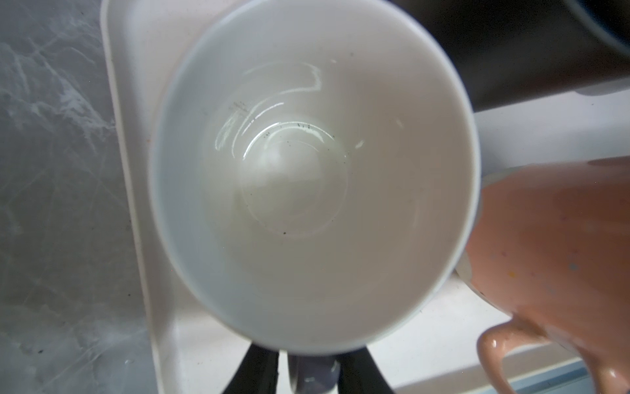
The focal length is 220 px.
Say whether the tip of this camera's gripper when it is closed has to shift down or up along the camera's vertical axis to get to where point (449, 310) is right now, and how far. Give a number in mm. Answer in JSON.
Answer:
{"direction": "down", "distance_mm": 30}

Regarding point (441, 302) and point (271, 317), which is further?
point (441, 302)

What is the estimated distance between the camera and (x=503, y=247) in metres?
0.111

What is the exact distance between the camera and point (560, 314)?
9.2cm

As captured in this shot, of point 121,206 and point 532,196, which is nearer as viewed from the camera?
point 532,196

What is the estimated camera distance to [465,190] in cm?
6.4

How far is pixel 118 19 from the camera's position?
0.382 feet

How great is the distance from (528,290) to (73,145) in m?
0.244

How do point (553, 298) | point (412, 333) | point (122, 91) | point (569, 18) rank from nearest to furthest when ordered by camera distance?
point (569, 18)
point (553, 298)
point (122, 91)
point (412, 333)

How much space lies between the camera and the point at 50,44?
12.1 centimetres

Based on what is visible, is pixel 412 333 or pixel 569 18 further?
pixel 412 333

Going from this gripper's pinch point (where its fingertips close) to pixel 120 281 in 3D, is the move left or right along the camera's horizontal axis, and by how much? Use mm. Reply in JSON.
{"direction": "left", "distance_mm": 110}

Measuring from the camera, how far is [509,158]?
16.5 cm

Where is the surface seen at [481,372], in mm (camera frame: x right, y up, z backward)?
(129, -124, -164)

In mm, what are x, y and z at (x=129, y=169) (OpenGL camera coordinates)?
(-96, 12, -120)

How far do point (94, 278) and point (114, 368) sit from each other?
5.2cm

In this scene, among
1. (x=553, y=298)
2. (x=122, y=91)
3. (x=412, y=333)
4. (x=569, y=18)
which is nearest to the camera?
(x=569, y=18)

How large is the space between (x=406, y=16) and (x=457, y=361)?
0.694 ft

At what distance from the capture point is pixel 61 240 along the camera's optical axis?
0.412 feet

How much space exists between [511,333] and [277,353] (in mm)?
122

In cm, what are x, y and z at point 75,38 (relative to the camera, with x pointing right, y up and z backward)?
(-12.9, 8.1, -12.3)

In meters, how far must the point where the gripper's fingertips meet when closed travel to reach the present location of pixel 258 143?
0.087

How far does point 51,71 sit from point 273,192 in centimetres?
13.7

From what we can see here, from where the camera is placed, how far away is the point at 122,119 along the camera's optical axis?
0.118 meters

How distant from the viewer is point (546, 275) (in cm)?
9.4

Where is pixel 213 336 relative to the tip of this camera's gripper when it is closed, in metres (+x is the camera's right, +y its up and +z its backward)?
(-0.057, -0.032, -0.043)

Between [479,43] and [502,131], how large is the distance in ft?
0.436
